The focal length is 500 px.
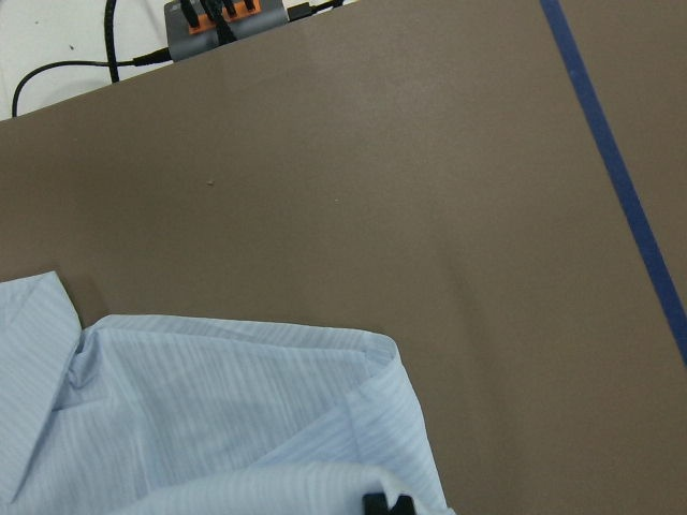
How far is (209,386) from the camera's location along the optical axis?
0.869 feet

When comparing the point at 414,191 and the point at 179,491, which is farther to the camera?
the point at 414,191

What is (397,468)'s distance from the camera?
0.234 meters

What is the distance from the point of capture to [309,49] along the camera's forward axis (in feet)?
0.958

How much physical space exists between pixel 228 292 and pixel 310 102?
119 millimetres

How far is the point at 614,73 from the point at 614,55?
0.036 feet

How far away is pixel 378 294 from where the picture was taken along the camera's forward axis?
26.8cm

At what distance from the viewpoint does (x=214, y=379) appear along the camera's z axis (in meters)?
0.265

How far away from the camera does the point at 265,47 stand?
294 mm

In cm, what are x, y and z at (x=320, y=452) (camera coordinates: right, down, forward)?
(-1.3, 10.1, 25.4)

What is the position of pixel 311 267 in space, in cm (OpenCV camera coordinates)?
(-1.8, 0.6, 27.3)

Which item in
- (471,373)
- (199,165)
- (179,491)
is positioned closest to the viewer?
(179,491)

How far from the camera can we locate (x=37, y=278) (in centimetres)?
27.5

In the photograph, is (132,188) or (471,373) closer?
(471,373)

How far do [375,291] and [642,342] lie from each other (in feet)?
0.457

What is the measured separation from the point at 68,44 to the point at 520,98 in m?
0.378

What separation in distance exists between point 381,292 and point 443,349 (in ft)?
0.145

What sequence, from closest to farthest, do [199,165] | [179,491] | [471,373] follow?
[179,491] → [471,373] → [199,165]

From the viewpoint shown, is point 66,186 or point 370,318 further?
point 66,186

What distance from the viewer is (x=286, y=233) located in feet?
0.910

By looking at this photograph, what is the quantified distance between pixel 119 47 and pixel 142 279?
254 mm

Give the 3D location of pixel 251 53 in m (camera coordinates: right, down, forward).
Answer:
(-0.055, -0.120, 0.294)

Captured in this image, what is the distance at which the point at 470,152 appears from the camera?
27.6 cm
